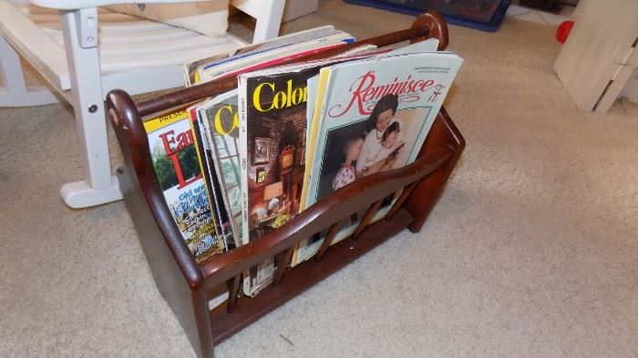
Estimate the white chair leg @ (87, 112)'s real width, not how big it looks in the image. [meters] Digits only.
0.042
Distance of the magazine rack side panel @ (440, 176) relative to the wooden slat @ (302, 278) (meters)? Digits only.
0.275
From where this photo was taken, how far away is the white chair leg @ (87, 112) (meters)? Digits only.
0.875
